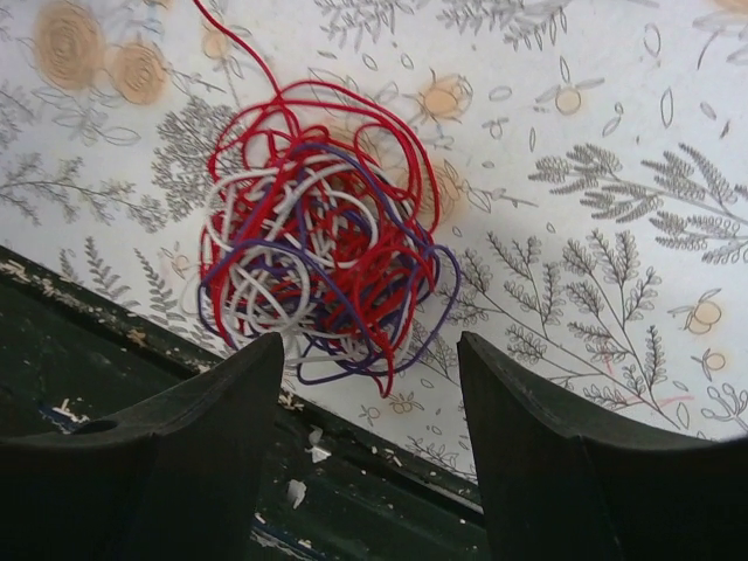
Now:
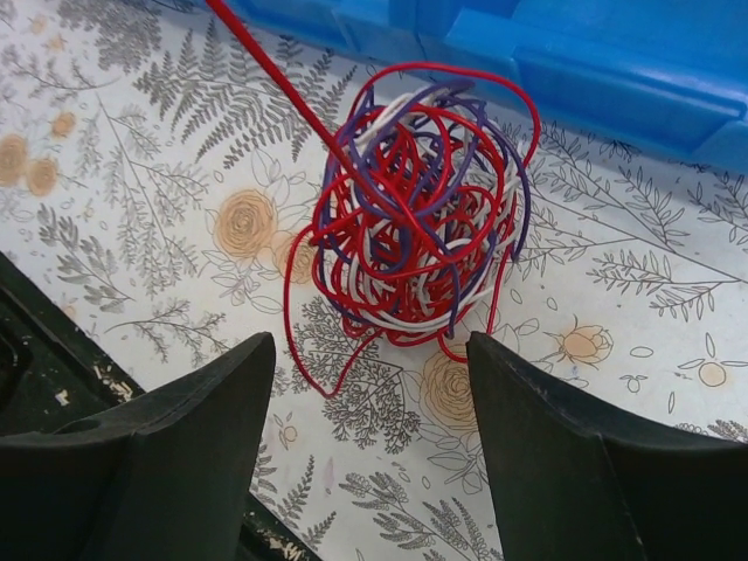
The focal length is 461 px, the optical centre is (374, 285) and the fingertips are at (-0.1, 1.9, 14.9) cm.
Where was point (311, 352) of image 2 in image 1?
[180, 175]
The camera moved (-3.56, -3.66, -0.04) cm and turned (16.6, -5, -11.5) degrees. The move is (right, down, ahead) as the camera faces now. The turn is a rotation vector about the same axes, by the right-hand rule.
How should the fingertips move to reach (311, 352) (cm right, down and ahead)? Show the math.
Match in image 1: (180, 175)
Lens distortion: small
Without the rotation = (180, 175) rotated by (-16.6, 5, 11.5) degrees = (243, 281)
Parallax in y = 281 - 352 = -71 px
Pixels from centre = 281 - 285 = -4 px
Depth = (focal length · move down - pixels from centre · move ahead) / parallax = (461 · (-3.66) - (-4) · (-0.04)) / (-71) = (-1687.26 - 0.16) / (-71) = -1687.42 / (-71) = 23.8 cm
Right of the camera = (x - centre x) · depth / focal length = (311 - 374) · 23.8 / 461 = -3.3 cm
Down from the camera = (y - centre y) · depth / focal length = (352 - 285) · 23.8 / 461 = 3.5 cm
From the fingertips = (right, down, depth) - fingertips = (-3.3, 3.5, 23.8) - (-0.1, 1.9, 14.9) = (-3.2, 1.6, 8.9) cm
Would closing now pinch that exact spot? no
